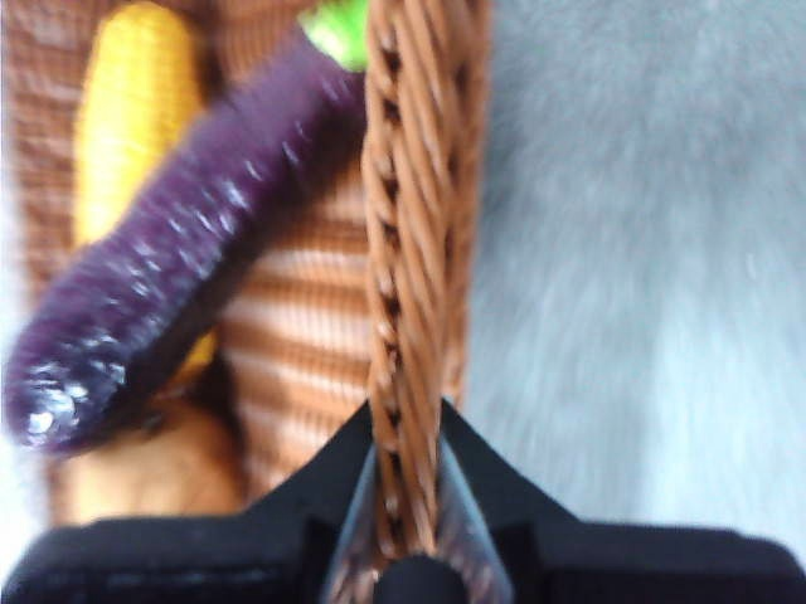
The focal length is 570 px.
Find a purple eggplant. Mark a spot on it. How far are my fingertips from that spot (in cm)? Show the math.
Where the fingertips would meet: pixel (412, 409), depth ≈ 13.4 cm
Purple eggplant: pixel (113, 327), depth ≈ 15.5 cm
Forward = object depth − fingertip depth = 15.5 − 13.4 = 2.1 cm
Right of the fingertips ≈ -8.1 cm
Down from the fingertips ≈ -1.8 cm
Straight-line distance = √(forward² + right² + down²) = √(2.1² + (-8.1)² + (-1.8)²) = 8.6 cm
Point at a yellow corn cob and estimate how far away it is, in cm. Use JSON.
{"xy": [144, 95], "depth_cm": 19.0}
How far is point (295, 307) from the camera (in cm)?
18.9
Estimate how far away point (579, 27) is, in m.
0.16
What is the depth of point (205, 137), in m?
0.16
